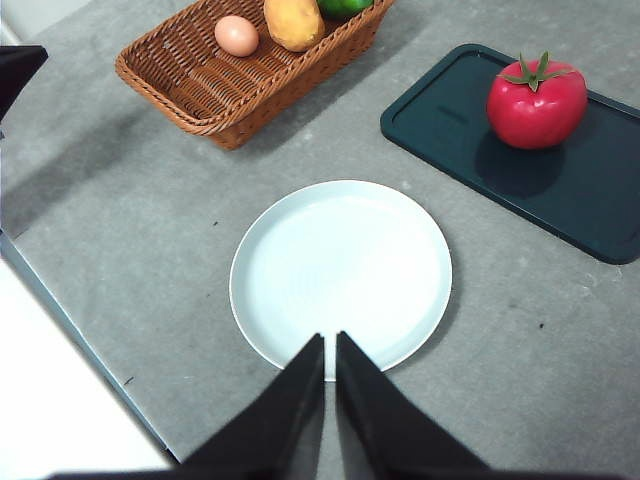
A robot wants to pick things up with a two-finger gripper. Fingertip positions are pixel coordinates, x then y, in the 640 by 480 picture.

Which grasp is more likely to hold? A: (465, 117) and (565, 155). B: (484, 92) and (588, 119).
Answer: B

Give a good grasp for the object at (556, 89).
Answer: [[482, 97], [589, 116]]

